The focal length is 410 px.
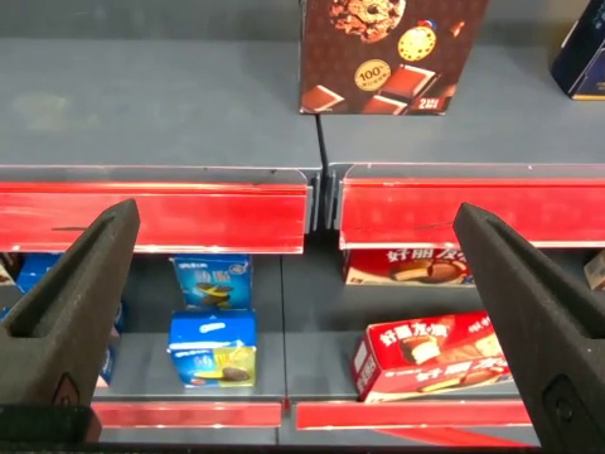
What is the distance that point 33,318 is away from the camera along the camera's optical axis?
0.076 meters

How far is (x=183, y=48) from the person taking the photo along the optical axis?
29.0 centimetres

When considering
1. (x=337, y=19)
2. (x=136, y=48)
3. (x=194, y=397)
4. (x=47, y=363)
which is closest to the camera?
(x=47, y=363)

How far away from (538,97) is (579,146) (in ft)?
0.160

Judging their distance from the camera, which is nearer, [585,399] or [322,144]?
[585,399]

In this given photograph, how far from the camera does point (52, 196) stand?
0.696 feet

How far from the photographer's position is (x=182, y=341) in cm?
45.6

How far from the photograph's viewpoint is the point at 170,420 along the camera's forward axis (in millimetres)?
543

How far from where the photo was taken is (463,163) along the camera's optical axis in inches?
9.17

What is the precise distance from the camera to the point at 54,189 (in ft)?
0.695

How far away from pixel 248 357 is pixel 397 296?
10.75 inches

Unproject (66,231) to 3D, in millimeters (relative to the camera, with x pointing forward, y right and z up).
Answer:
(227, -136, -3)

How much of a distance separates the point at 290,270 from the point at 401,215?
0.438 metres

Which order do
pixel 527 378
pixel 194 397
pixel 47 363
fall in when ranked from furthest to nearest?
pixel 194 397, pixel 527 378, pixel 47 363

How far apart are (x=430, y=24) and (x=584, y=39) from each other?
0.124 metres

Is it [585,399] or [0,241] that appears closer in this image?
[585,399]

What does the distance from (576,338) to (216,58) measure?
0.271 m

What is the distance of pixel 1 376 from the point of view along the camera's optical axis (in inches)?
2.50

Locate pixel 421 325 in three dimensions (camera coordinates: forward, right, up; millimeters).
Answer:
(516, 144, -121)

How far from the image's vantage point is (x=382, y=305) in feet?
2.096

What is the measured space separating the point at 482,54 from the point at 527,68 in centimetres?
3.2

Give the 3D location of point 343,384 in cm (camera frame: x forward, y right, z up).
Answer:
(56.7, 5.5, -21.4)

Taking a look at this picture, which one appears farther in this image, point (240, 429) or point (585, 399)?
point (240, 429)
